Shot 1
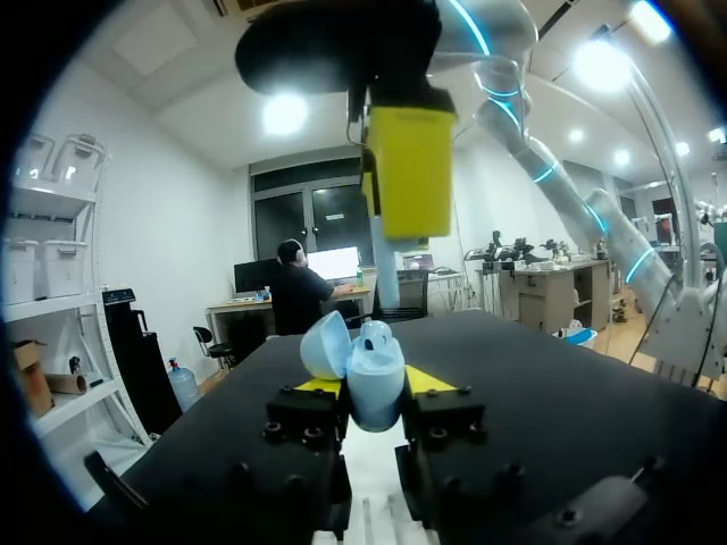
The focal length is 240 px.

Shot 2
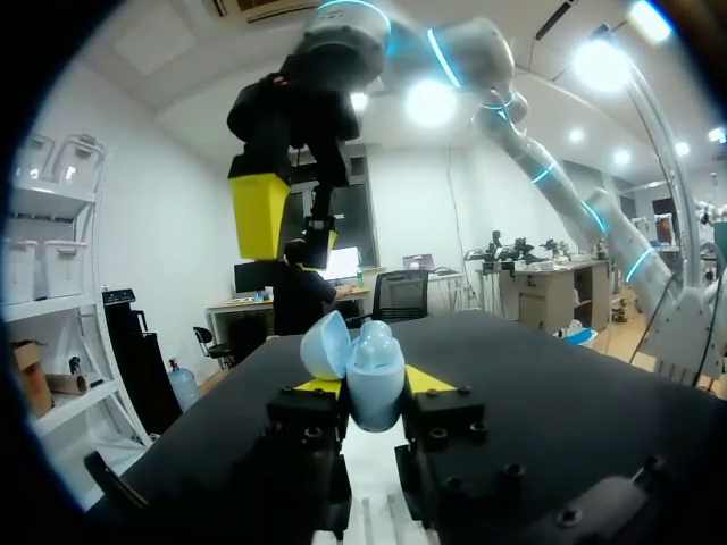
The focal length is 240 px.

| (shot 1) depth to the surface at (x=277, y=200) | 2.9 m. |
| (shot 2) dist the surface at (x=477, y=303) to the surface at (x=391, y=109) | 2.4 m. |
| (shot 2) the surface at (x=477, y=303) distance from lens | 2.6 m. |
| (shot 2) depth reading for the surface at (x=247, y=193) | 0.1 m. |
